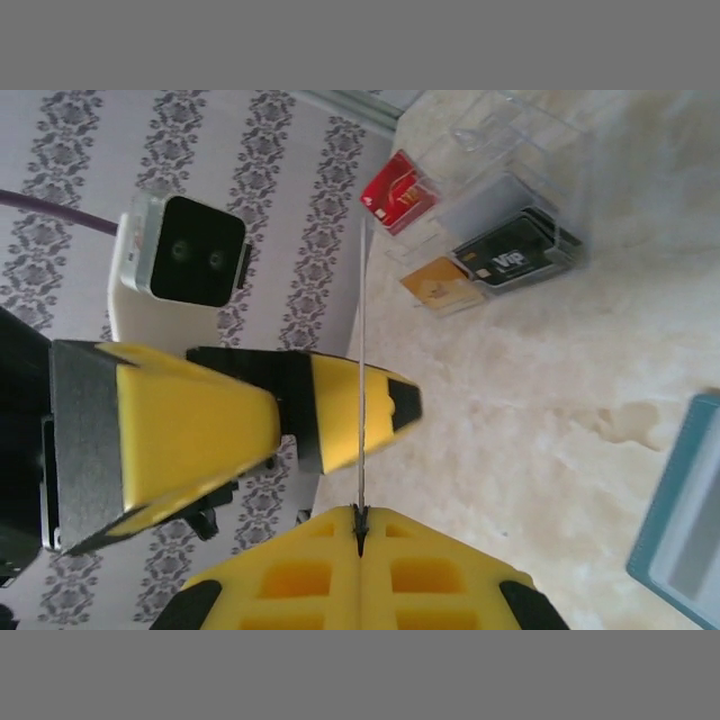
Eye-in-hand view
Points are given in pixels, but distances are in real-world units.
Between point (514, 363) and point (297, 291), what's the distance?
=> Around 487 mm
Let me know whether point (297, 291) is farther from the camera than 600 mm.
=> Yes
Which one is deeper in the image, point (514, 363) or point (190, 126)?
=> Point (190, 126)
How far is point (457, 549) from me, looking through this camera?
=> Around 72 mm
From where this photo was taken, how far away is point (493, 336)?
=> Around 397 mm
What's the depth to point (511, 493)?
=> Around 338 mm
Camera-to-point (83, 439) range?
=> Around 113 mm
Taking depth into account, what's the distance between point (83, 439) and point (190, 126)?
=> Around 724 mm
